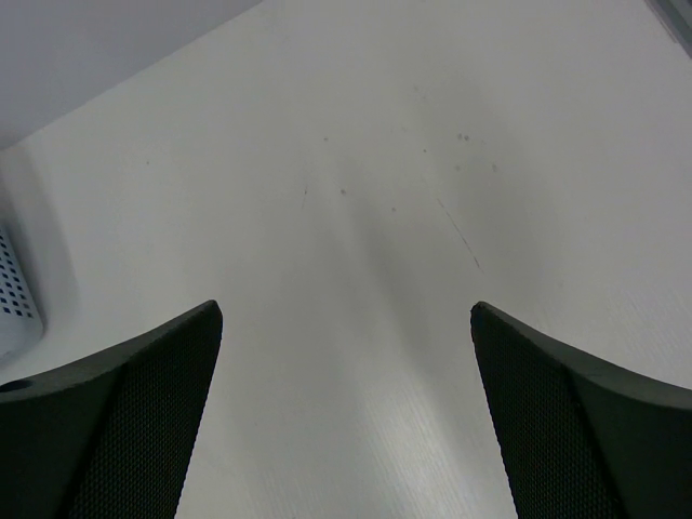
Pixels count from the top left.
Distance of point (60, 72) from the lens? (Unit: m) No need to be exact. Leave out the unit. 0.42
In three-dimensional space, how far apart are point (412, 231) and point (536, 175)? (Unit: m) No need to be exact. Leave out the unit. 0.11
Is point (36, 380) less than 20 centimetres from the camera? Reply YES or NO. YES
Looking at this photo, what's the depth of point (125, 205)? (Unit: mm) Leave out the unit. 433
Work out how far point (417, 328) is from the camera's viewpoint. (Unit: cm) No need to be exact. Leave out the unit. 34
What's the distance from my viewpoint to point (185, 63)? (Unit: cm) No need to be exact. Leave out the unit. 45
